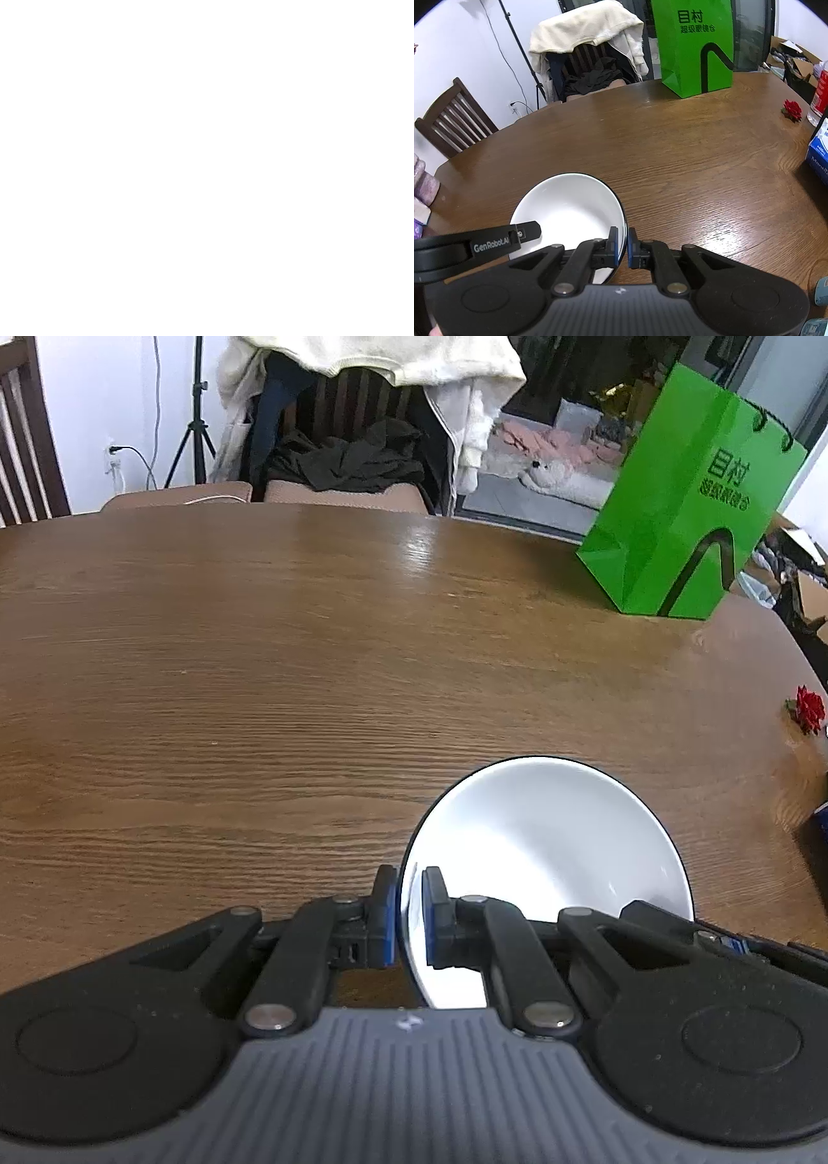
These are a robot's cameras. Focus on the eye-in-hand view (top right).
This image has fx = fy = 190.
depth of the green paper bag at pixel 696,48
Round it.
About 30 cm from the camera.
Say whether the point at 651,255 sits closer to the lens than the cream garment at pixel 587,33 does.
yes
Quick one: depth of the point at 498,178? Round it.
37 cm, roughly.
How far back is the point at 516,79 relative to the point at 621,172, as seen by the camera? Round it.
It's 91 cm deeper.
